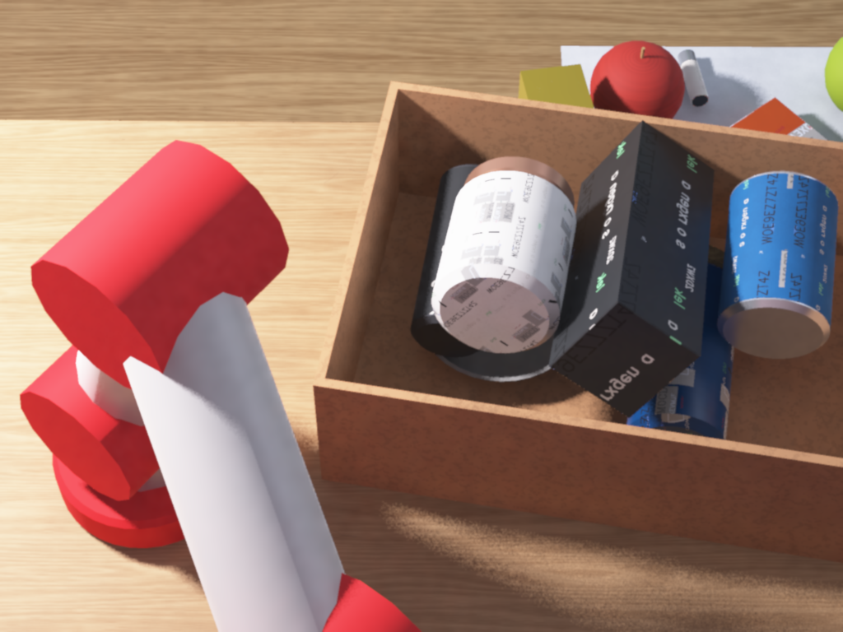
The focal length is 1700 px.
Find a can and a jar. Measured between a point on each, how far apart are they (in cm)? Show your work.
Can: pixel (779, 265), depth ≈ 111.5 cm
Jar: pixel (506, 256), depth ≈ 106.3 cm
Difference across the image ≈ 18.1 cm
Depth difference = 111.5 - 106.3 = 5.2 cm
Distance = √(difference across the image² + depth difference²) = √(18.1² + 5.2²) = 18.8 cm
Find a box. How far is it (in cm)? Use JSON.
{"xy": [636, 271], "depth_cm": 106.1}
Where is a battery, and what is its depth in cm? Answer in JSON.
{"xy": [692, 78], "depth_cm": 135.3}
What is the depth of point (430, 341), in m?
1.17
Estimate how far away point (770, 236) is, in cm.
112.8
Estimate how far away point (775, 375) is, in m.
1.21
